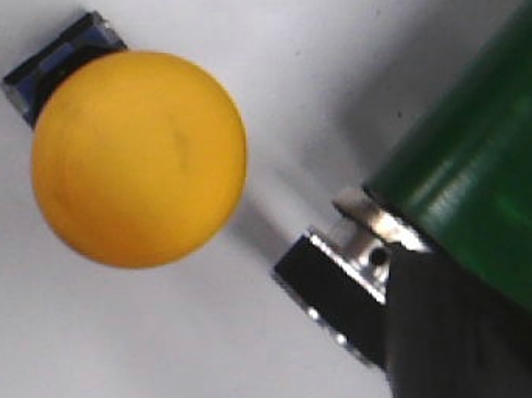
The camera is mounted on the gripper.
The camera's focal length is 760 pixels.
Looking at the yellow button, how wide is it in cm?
3.7 cm
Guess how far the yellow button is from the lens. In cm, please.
12.8 cm
